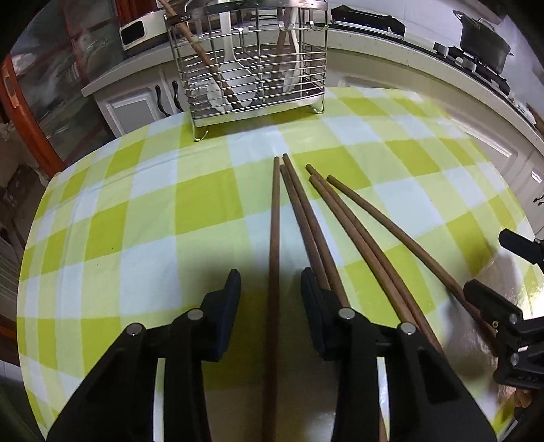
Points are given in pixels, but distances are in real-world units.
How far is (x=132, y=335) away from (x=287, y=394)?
9.0 cm

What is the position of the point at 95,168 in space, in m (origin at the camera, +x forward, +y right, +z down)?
(0.220, -0.259, -0.081)

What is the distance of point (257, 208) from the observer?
0.529 feet

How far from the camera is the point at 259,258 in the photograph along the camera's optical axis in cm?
14.0

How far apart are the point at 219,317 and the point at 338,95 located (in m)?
0.324

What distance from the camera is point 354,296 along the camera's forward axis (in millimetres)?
121

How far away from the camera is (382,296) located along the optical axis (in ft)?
0.390

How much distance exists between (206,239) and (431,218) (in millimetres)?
192

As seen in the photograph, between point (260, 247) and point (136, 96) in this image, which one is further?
point (136, 96)

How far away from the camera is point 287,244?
144mm

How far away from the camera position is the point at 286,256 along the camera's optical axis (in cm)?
13.9

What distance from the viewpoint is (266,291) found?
128 millimetres

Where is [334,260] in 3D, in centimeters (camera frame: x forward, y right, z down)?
(13.5, 4.2, 2.5)

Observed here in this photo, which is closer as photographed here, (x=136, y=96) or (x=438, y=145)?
(x=438, y=145)

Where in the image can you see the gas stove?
(476, 65)

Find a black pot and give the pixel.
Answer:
(485, 43)

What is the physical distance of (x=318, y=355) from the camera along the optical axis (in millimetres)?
104

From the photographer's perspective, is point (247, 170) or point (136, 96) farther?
point (136, 96)

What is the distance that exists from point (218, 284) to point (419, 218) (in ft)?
0.557
